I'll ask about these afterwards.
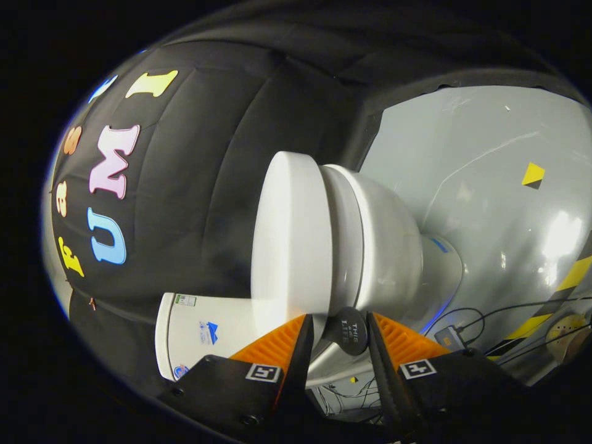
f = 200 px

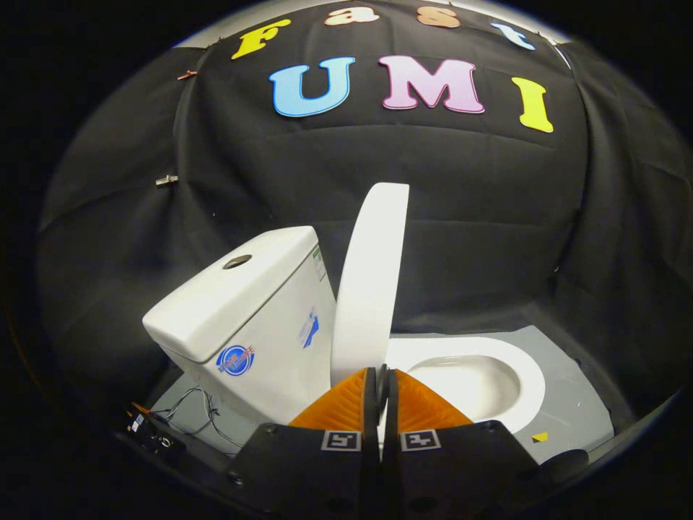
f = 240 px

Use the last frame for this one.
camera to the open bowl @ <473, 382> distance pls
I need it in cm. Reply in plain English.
Roughly 41.9 centimetres.
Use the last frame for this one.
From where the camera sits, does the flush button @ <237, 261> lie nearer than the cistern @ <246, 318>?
nope
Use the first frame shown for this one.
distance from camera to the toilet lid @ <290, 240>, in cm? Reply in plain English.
Approximately 14.1 centimetres.
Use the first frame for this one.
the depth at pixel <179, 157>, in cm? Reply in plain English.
About 65.6 centimetres.
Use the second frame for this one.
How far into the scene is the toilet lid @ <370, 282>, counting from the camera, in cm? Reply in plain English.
14.1 centimetres or so.
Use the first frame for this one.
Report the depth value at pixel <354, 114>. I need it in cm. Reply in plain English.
It's roughly 76.9 centimetres from the lens.
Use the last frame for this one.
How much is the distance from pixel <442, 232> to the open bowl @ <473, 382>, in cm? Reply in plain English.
57.3 centimetres
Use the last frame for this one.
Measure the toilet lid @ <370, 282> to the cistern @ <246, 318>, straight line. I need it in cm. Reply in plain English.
Just about 16.3 centimetres.
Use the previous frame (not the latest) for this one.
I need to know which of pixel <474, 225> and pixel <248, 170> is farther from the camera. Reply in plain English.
Pixel <248, 170> sits farther back.
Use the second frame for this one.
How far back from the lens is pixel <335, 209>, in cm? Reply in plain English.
About 81.3 centimetres.
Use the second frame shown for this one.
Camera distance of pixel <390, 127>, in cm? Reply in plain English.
That's 64.7 centimetres.
